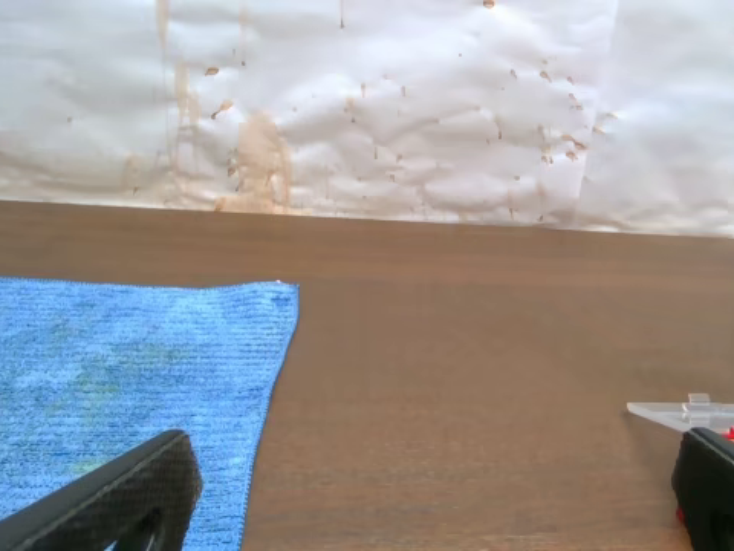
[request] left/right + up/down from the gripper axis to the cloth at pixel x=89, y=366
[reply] left 24.4 cm, then down 13.3 cm
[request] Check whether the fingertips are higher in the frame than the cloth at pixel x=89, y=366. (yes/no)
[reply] no
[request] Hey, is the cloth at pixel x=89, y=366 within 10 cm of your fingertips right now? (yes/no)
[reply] no
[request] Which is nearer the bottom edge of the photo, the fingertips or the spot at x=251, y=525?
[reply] the spot at x=251, y=525
